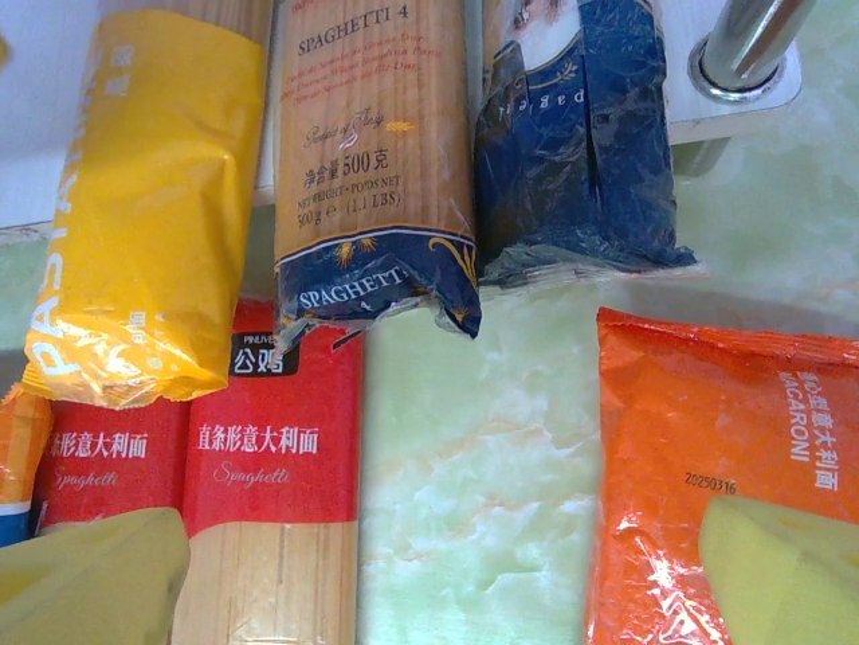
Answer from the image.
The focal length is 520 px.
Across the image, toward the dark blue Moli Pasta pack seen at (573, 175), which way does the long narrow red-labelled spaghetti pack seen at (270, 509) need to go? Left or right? Right.
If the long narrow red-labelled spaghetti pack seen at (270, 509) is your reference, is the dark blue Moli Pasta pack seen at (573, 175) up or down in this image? Up.
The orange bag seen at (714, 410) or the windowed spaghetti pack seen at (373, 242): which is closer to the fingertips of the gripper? The windowed spaghetti pack.
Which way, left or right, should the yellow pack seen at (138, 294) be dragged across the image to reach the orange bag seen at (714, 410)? Right.
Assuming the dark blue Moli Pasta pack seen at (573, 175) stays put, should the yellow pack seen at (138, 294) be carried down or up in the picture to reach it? Up.
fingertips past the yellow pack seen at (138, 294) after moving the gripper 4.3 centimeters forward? No.
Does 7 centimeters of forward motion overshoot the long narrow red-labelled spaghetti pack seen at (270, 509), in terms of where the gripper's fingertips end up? No.
